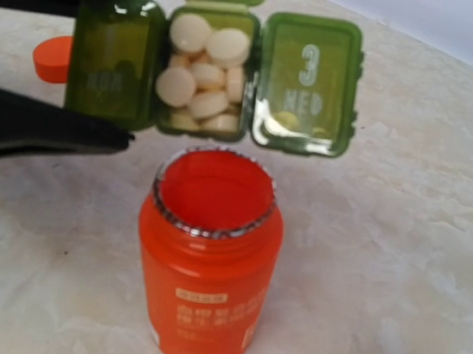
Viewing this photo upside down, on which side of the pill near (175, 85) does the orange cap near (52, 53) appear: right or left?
Right
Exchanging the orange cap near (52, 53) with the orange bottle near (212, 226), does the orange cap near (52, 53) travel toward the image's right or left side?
Right
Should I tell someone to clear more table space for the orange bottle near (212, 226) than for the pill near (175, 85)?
Yes
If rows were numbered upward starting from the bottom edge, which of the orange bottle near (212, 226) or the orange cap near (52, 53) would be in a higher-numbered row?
The orange cap
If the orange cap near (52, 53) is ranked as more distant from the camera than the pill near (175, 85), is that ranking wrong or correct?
Correct
